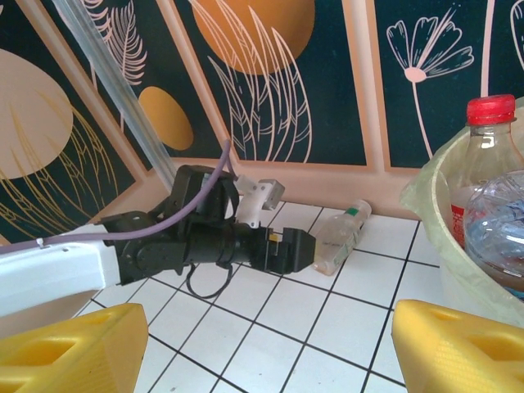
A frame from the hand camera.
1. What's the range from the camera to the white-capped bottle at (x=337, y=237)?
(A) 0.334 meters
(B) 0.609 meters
B
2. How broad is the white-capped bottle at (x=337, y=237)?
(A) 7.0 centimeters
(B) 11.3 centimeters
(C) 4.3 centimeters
A
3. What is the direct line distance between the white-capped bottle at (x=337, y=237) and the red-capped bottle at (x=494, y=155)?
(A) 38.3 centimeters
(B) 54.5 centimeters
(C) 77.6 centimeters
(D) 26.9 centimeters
A
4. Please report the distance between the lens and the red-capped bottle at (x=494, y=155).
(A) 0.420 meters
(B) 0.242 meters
B
